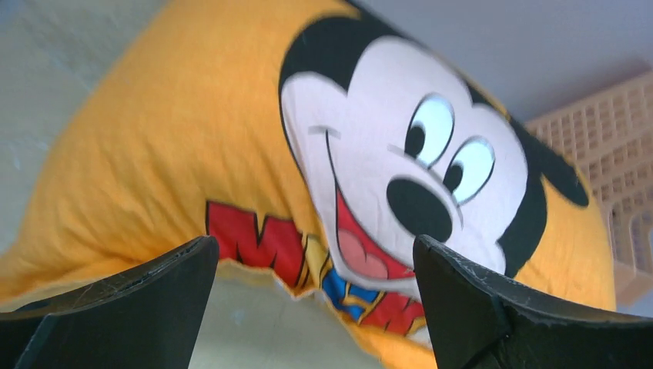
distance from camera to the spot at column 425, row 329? About 31.5 cm from the camera.
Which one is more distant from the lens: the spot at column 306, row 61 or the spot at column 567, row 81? I'd go with the spot at column 567, row 81.
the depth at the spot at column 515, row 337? 6.8 cm from the camera.
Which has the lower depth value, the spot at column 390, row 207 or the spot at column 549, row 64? Going with the spot at column 390, row 207.
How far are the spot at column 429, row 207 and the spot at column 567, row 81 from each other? approx 56.2 cm
